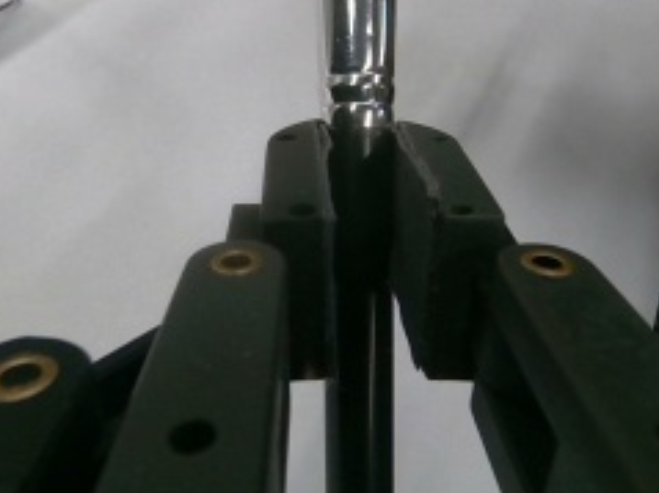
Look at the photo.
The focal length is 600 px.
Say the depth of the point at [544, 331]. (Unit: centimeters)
6.7
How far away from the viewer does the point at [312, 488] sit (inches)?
6.7
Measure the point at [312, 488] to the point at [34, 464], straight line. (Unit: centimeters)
13.1
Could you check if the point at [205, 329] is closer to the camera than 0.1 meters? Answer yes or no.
yes
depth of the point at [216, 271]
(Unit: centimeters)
7.6
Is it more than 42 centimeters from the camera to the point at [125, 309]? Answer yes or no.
no
